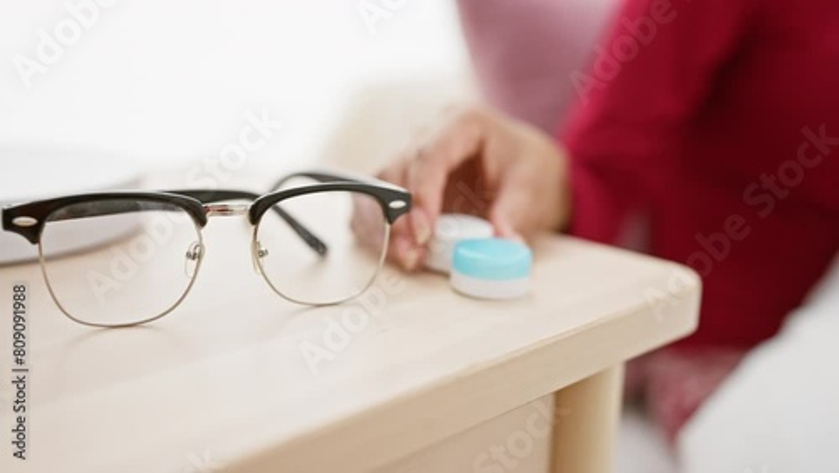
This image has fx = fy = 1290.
1. Give the true size of the blue lid along its longest axis.
1. 2.8 centimeters
2. 1.7 centimeters
1
2. What is the depth value of the blue lid?
1. 46.1 centimeters
2. 76.7 centimeters
1
